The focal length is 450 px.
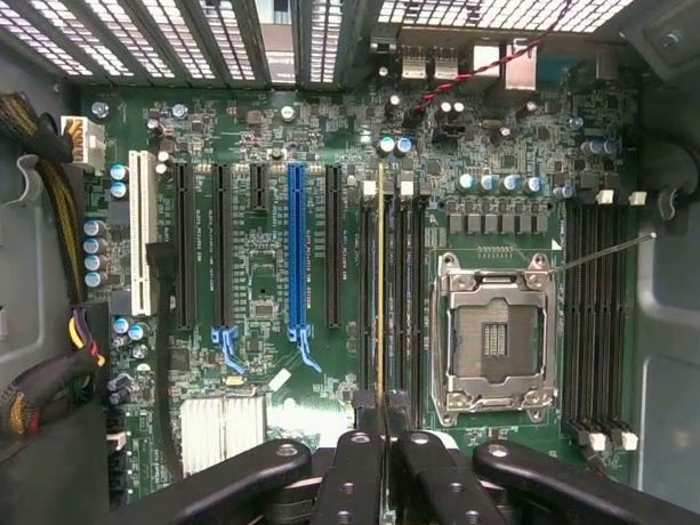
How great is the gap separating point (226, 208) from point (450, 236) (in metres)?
0.128

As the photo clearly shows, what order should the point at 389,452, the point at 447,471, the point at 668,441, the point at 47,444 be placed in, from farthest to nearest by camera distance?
1. the point at 668,441
2. the point at 47,444
3. the point at 389,452
4. the point at 447,471

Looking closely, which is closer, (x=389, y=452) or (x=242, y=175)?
(x=389, y=452)

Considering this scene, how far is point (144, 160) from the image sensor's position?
0.764 feet

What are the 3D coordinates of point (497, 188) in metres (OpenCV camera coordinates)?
(0.087, -0.043, 0.264)

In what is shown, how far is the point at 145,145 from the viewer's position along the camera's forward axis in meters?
0.247

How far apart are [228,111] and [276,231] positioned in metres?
0.071

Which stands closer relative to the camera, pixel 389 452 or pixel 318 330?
pixel 389 452

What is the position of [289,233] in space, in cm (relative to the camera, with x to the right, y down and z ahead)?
(-3.3, -1.6, 24.7)

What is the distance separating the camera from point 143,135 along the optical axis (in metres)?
0.247

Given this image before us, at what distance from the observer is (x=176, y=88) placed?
9.75 inches

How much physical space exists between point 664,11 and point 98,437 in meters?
0.327

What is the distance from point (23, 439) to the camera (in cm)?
17.4

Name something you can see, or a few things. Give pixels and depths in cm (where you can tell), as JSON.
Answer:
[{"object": "processor socket", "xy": [493, 332], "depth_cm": 26.4}, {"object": "ram", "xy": [380, 287]}]

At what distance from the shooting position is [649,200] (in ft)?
0.879

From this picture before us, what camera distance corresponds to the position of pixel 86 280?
9.33 inches

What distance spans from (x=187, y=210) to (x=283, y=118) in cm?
7.3

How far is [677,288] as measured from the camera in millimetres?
251
